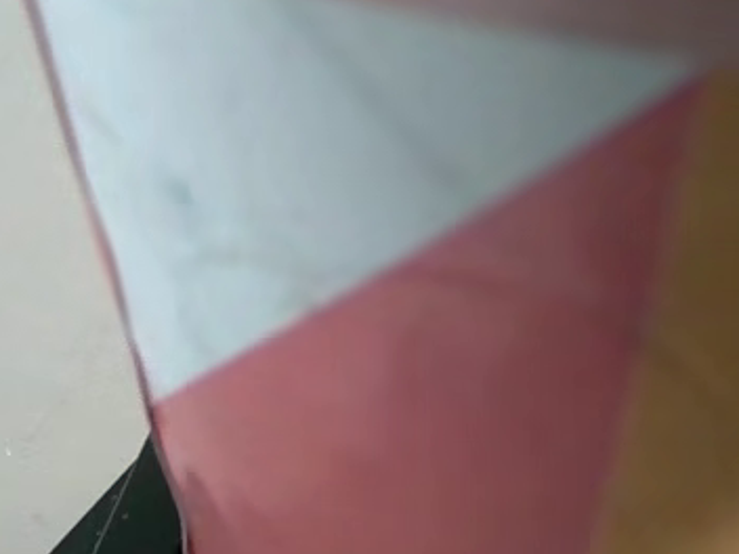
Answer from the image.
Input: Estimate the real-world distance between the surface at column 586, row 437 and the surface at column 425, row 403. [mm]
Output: The distance is about 10 millimetres.
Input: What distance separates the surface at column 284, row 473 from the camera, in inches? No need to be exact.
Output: Its depth is about 2 inches.
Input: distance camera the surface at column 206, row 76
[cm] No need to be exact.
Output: Approximately 6 centimetres.
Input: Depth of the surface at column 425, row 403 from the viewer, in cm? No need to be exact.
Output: 5 centimetres from the camera.
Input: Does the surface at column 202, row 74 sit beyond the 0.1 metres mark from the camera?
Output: no
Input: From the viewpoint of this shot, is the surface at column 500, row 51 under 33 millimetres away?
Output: no
